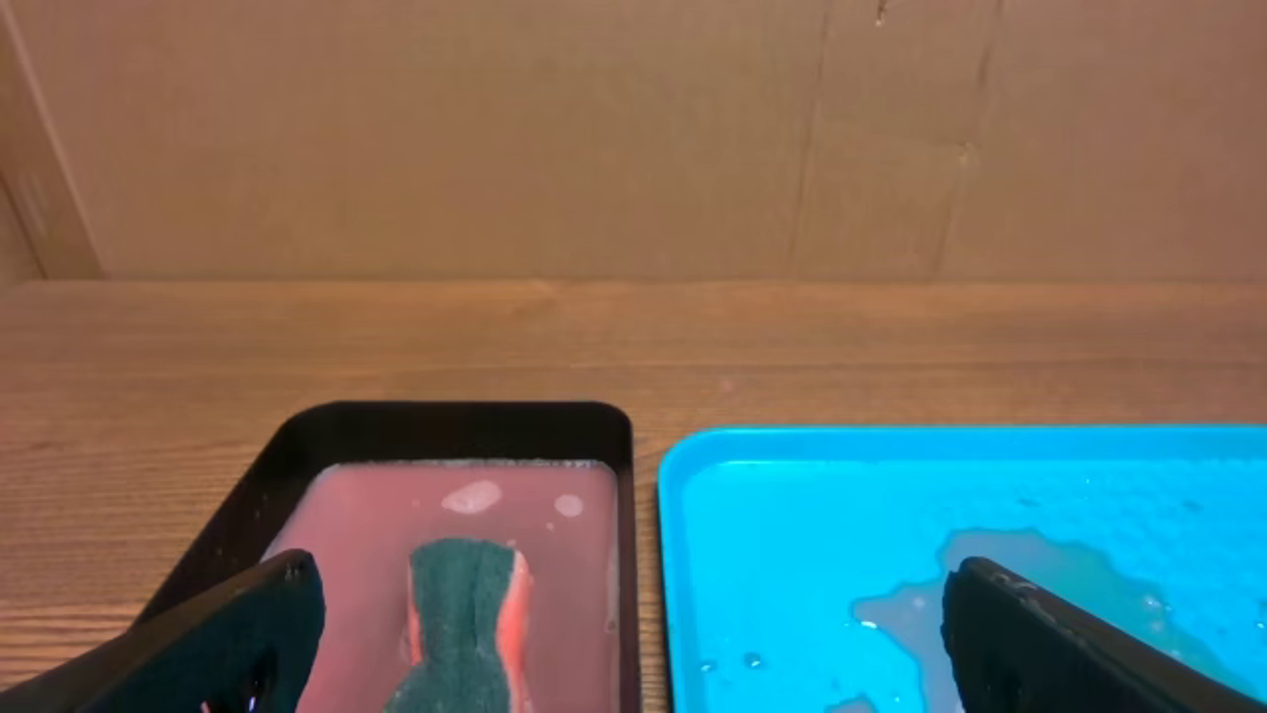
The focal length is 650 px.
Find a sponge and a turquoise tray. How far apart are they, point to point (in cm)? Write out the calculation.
Sponge: pixel (468, 573), depth ≈ 26.7 cm
Turquoise tray: pixel (824, 521), depth ≈ 33.6 cm
Offset in the image plane ≈ 16.9 cm
Depth offset = 33.6 − 26.7 = 6.9 cm
Total distance = √(offset in the image plane² + depth offset²) = √(16.9² + 6.9²) = 18.3 cm
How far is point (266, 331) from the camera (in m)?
0.515
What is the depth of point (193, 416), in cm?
41.4
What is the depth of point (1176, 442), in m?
0.387
